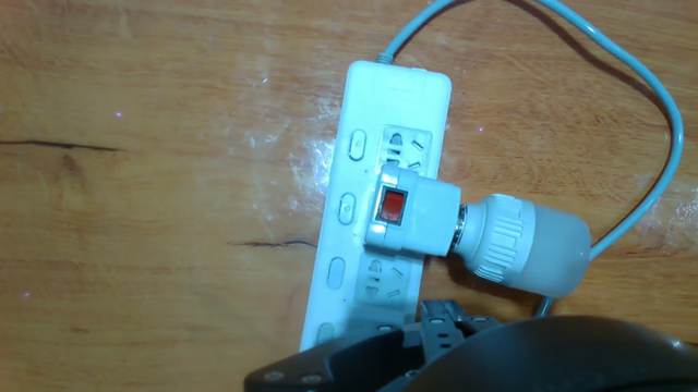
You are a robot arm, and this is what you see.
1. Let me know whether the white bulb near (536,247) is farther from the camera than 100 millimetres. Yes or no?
yes
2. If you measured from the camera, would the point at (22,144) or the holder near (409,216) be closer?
Looks like the holder near (409,216).
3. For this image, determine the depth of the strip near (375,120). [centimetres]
32.2 centimetres.
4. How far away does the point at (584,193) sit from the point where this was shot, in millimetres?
Somewhere near 352 millimetres.
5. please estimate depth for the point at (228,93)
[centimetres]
About 35.5 centimetres from the camera.
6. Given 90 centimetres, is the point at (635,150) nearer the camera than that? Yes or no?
yes
